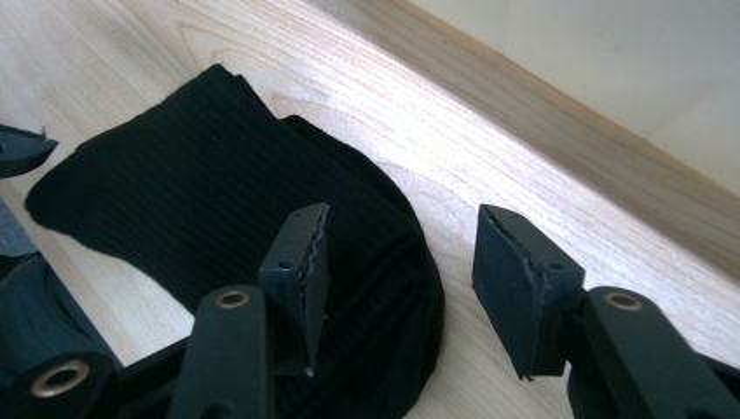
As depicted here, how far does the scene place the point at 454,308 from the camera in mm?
134

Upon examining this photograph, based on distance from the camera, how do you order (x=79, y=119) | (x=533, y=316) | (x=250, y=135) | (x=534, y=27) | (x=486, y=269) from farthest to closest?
(x=79, y=119), (x=250, y=135), (x=534, y=27), (x=486, y=269), (x=533, y=316)

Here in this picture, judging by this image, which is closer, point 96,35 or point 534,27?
point 534,27

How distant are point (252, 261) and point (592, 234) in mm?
114

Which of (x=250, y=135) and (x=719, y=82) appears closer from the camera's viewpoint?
(x=719, y=82)

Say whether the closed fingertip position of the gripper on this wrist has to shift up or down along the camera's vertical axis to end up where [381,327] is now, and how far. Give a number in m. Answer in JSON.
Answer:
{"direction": "down", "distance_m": 0.033}

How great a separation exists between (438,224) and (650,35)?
0.081 metres

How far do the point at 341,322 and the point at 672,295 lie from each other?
0.107 m

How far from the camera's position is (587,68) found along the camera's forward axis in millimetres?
114

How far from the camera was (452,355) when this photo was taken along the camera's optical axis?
0.428 ft

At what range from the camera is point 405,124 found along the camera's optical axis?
151mm

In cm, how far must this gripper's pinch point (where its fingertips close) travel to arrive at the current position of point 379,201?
1.4

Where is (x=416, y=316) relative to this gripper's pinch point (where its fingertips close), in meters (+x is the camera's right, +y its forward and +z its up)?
(0.007, 0.016, -0.030)

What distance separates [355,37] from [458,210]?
0.088 m

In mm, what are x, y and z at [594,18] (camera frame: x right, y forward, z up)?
(57, 95, 48)

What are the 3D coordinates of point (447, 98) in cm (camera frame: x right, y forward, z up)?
(3.1, 14.9, 4.4)

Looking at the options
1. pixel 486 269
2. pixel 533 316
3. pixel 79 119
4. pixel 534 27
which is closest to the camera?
pixel 533 316

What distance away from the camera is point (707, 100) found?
0.092 metres

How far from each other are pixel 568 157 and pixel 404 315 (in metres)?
0.080

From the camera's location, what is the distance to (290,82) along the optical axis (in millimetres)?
168

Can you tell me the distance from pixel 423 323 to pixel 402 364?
0.015m

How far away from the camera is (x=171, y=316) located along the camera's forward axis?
0.520 ft

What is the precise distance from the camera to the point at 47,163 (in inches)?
7.59

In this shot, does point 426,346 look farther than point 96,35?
No

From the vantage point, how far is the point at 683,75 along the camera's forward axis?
9.1 cm

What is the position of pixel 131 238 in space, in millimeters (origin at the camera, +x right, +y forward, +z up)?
(-90, 142, -11)

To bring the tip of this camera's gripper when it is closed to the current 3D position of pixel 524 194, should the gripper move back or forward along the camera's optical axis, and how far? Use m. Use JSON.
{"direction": "forward", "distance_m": 0.023}
